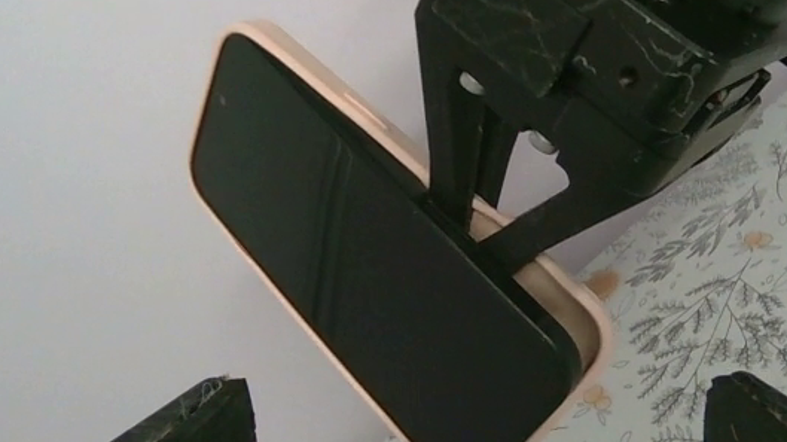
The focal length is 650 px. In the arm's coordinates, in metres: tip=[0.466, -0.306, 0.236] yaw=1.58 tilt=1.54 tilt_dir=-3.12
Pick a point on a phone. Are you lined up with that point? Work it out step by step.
Phone: at (467, 344)
Spot straight below the gripper: below the picture
Error right in the picture ~ -0.024 m
Error up in the picture ~ 0.066 m
Picture right, in the arm's axes = (cos(yaw), sin(yaw)) = (cos(1.58), sin(1.58)) = (-0.009, 1.000)
Picture up, in the arm's axes = (-sin(yaw), cos(yaw)) = (-1.000, -0.009)
Move = error right * picture right + error up * picture up = -0.024 * (-0.009, 1.000) + 0.066 * (-1.000, -0.009) = (-0.066, -0.025) m
Goal = tip + move = (0.466, -0.306) + (-0.066, -0.025) = (0.400, -0.331) m
Distance to move = sqrt((-0.066)**2 + (-0.025)**2) = 0.071 m
Lined up (within 0.02 m)? 0.071 >= 0.02, so no
